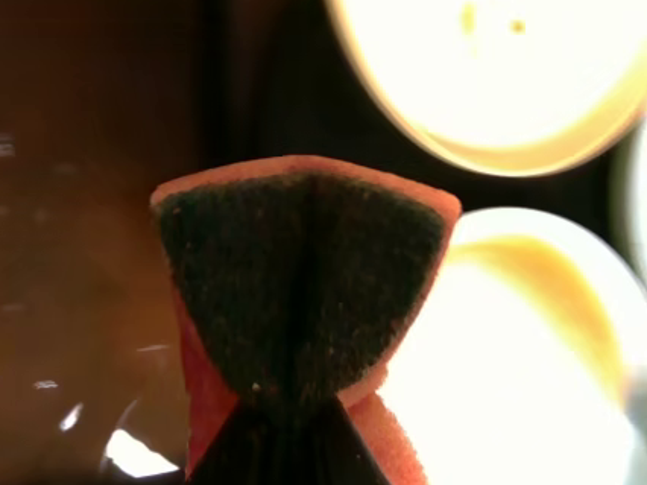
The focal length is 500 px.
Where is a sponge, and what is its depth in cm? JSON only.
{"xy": [304, 236], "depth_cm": 8.5}
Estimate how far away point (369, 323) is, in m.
0.09
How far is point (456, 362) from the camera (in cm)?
22.0
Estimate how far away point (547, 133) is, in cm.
22.2
